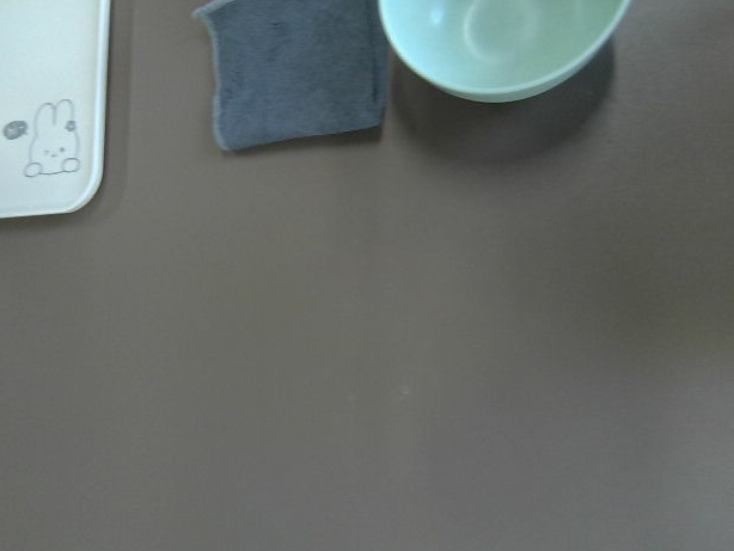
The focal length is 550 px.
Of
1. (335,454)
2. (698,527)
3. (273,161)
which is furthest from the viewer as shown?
(273,161)

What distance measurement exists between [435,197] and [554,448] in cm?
16.3

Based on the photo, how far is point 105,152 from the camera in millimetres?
433

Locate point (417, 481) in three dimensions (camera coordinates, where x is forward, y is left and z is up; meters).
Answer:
(0.336, -0.031, -0.125)

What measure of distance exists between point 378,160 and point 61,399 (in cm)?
30.4

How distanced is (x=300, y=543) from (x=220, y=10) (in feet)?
1.232

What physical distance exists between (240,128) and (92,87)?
0.150m

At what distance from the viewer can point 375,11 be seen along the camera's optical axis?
365 millimetres

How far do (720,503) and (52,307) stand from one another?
18.38 inches

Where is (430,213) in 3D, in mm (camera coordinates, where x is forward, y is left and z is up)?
(349, -40, 39)

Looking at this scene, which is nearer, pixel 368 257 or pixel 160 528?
pixel 368 257

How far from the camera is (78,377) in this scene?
42.2 cm

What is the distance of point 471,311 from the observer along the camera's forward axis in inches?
13.20

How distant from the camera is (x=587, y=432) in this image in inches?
12.18

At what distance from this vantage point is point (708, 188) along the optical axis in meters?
0.301

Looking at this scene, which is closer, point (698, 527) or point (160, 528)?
point (698, 527)

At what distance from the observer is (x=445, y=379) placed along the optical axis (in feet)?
1.104

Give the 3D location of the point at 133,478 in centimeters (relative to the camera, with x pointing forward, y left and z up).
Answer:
(39.8, 16.8, -14.7)

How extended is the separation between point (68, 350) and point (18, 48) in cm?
26.9

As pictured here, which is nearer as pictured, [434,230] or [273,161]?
[434,230]

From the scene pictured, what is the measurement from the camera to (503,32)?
0.338m

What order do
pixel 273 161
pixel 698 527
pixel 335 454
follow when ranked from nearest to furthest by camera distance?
pixel 698 527
pixel 335 454
pixel 273 161

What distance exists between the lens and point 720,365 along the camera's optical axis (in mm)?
292
